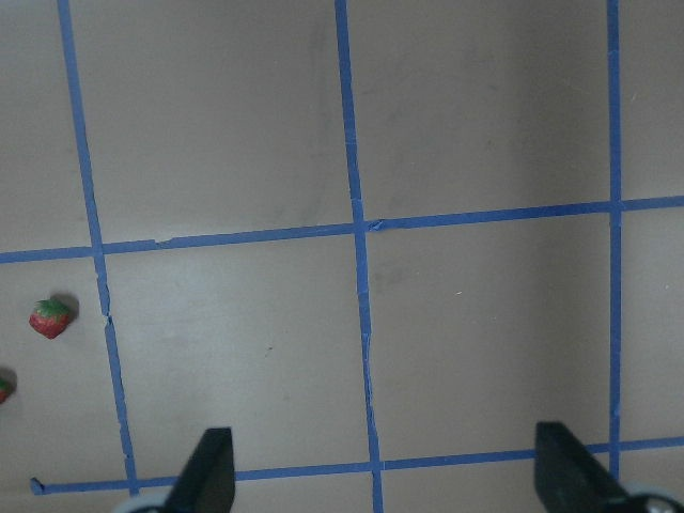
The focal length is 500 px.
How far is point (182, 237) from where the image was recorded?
46.0 cm

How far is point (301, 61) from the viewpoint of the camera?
1.442ft

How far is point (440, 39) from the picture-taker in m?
0.437

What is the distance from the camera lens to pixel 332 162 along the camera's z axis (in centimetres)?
45.1

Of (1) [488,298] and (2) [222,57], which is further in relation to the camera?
(1) [488,298]

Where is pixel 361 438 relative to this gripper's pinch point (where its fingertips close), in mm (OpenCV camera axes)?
(6, 119, 326)

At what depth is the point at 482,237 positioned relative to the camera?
1.510 feet

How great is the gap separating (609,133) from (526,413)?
274mm

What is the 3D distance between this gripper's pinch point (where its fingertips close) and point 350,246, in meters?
0.309

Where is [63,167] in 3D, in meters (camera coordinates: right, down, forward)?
(-0.256, -0.083, 0.452)

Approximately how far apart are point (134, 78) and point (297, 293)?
0.242 meters

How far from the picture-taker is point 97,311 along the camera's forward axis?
0.468 meters

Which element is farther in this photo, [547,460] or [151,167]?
[151,167]

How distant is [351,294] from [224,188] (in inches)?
5.99

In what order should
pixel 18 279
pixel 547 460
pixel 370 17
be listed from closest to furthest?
1. pixel 547 460
2. pixel 370 17
3. pixel 18 279

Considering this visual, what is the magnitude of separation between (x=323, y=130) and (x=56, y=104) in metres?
0.242

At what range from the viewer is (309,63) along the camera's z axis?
440 mm

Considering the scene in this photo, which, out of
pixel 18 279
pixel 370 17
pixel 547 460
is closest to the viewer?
pixel 547 460

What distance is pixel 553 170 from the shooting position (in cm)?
45.2

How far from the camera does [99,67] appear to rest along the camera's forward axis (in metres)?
0.441

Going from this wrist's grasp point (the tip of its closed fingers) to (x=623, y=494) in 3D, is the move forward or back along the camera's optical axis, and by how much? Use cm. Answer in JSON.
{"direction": "back", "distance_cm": 4.9}

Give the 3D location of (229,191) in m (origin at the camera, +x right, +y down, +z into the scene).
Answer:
(-0.105, -0.061, 0.455)

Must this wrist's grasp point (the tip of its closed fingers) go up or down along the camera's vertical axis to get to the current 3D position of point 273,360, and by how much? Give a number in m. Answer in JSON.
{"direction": "down", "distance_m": 0.040}

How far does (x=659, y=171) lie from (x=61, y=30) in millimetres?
552

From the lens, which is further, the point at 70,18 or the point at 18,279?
the point at 18,279

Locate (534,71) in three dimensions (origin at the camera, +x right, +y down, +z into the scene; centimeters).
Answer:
(17.0, -16.7, 44.0)

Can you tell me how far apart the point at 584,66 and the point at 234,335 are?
40.1cm
